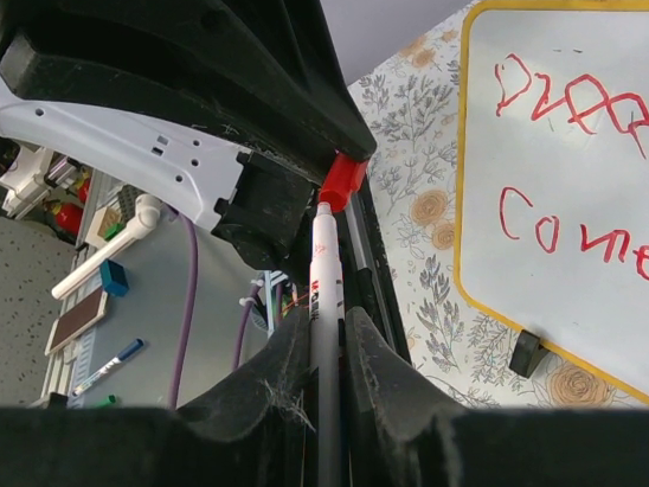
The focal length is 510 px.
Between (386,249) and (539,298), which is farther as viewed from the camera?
(386,249)

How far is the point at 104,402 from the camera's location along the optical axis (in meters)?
0.674

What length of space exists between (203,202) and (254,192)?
1.70 inches

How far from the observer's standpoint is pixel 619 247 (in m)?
0.273

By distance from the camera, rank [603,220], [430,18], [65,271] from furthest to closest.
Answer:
[65,271]
[430,18]
[603,220]

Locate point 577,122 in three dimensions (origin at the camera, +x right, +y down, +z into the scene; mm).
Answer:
(135, -64, 271)

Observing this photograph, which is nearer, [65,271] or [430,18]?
[430,18]

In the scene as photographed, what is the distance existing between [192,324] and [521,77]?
0.482m

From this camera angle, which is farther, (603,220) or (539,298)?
(539,298)

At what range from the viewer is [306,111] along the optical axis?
0.184m

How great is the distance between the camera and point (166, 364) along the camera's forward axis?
62.7 cm

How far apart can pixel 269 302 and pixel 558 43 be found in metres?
0.386

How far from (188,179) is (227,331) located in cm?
23.0

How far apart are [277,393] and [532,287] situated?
0.288m

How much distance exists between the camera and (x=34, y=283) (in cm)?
230.0

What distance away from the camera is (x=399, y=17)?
0.661m

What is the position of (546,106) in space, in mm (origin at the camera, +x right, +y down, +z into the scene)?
(123, -76, 283)

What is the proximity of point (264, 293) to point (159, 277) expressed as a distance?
234 millimetres

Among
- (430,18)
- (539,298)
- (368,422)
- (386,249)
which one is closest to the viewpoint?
(368,422)

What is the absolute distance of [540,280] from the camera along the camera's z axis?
0.325 m

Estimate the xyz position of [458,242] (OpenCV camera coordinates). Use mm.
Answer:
(99, -1, 376)

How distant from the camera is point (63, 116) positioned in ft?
1.280

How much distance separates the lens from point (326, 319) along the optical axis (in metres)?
0.139
